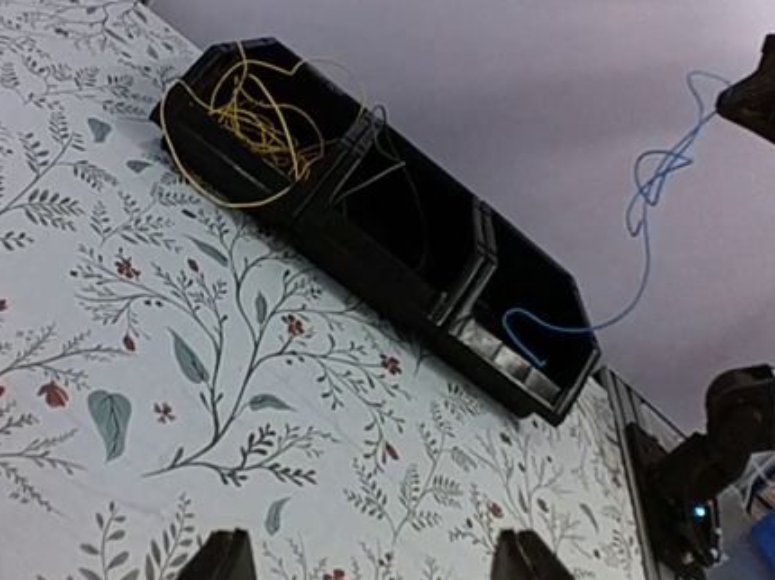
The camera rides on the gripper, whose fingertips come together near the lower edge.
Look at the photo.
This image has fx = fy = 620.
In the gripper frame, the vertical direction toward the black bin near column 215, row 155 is down.
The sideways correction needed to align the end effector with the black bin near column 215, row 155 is 105 millimetres to the left.
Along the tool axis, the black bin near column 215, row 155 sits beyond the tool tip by 317 millimetres.
